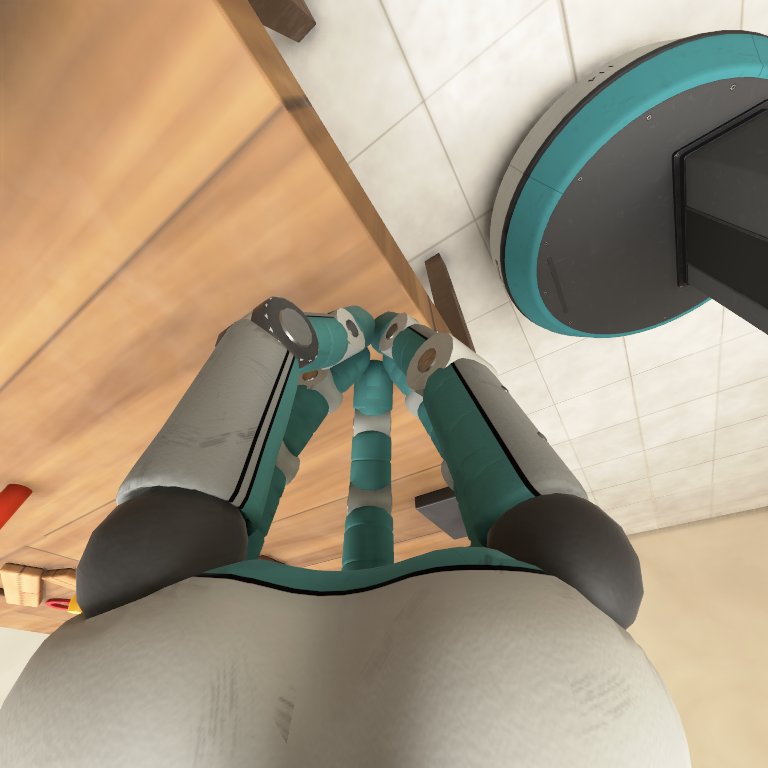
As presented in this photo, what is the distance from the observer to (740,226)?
1.764ft

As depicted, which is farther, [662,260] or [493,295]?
[493,295]

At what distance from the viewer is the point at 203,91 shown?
0.441 feet

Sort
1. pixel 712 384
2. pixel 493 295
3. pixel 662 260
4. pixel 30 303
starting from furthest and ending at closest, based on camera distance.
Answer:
pixel 712 384 > pixel 493 295 > pixel 662 260 > pixel 30 303

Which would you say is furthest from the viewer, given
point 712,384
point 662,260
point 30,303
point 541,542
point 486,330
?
point 712,384

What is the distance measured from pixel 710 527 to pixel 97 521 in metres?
3.146

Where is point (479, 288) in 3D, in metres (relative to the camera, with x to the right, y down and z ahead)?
(0.310, -0.310, 1.049)

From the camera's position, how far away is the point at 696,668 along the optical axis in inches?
71.41

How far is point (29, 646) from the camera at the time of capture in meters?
2.099

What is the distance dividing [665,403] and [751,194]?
1.200 meters

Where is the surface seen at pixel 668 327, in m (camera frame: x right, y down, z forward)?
(1.013, -0.201, 1.150)

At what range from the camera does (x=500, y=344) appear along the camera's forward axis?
1.200 m

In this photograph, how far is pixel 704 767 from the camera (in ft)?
5.298

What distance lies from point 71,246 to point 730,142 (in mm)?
897

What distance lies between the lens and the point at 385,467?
136 mm

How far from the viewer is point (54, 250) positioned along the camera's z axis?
179 mm

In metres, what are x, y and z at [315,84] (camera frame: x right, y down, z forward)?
(-0.153, -0.667, 0.720)

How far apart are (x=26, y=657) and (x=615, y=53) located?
3.962 m

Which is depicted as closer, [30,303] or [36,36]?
[36,36]

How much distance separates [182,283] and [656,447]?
6.922 feet

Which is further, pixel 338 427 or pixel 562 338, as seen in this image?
pixel 562 338

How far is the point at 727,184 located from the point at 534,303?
360 millimetres

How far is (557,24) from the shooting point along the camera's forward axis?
0.659 m
